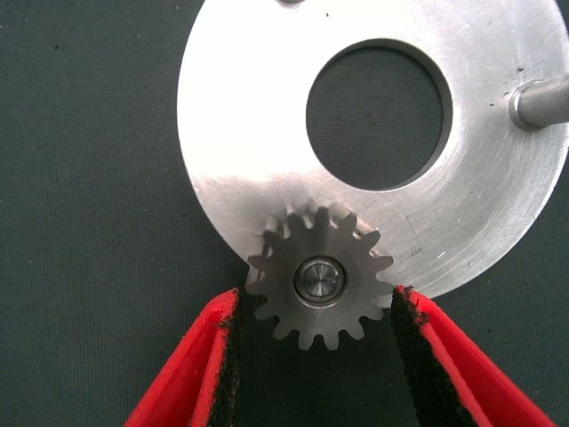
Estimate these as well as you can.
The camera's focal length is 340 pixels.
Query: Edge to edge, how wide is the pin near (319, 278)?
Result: 0.5 inches.
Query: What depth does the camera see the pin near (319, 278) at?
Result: 3.7 inches.
